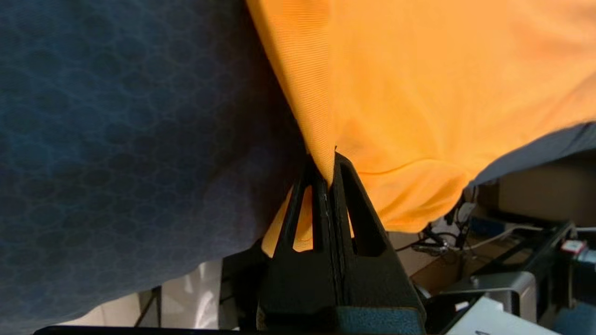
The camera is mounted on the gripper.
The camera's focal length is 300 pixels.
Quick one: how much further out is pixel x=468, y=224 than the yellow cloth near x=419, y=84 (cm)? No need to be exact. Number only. 107
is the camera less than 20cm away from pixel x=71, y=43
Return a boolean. true
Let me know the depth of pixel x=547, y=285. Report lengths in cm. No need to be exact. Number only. 44
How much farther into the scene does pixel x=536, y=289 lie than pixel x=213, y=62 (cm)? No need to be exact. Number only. 30
